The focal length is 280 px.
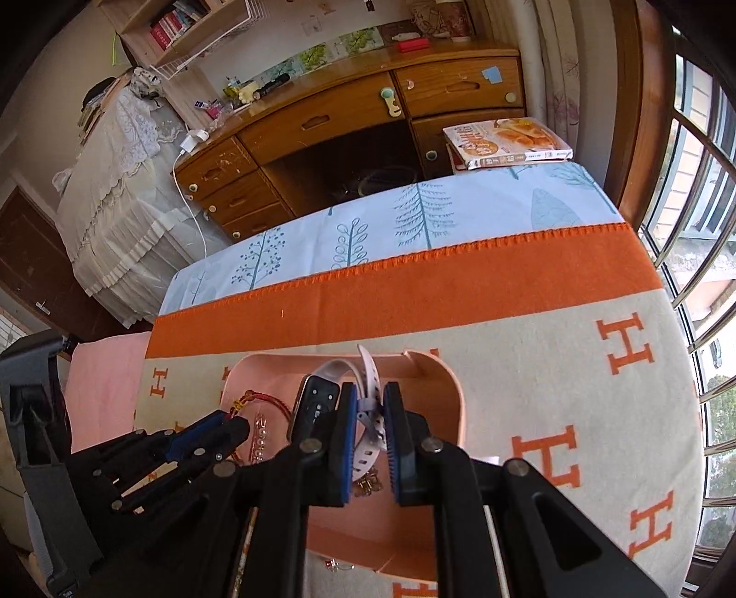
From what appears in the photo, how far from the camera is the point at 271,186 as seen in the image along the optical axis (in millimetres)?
855

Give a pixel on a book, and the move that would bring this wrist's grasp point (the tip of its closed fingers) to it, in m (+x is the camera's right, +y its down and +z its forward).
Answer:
(506, 140), offset (0.276, -0.391, 0.306)

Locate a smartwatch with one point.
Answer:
(318, 405)

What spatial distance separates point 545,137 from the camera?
410 mm

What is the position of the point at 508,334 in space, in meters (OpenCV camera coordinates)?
(0.101, 0.012, 0.187)

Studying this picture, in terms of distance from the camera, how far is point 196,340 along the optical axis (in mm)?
310

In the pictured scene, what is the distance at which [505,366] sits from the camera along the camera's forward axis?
0.177 m

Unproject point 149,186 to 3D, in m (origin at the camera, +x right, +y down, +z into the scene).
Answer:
(-0.866, -0.514, 0.767)

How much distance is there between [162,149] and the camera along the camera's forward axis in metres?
0.759

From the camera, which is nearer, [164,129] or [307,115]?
[307,115]

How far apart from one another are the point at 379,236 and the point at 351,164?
914 millimetres

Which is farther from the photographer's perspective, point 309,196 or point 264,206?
point 309,196

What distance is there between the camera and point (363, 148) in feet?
2.996

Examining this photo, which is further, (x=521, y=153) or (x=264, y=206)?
(x=264, y=206)

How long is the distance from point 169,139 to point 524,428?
1.367 m

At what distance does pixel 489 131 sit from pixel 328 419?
632mm

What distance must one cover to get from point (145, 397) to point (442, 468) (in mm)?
431

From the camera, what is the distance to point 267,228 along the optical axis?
103.3 centimetres

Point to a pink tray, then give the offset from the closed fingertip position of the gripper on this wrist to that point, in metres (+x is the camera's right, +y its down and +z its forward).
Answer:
(453,391), offset (0.045, 0.004, 0.017)

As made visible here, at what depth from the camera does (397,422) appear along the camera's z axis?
3.51 inches
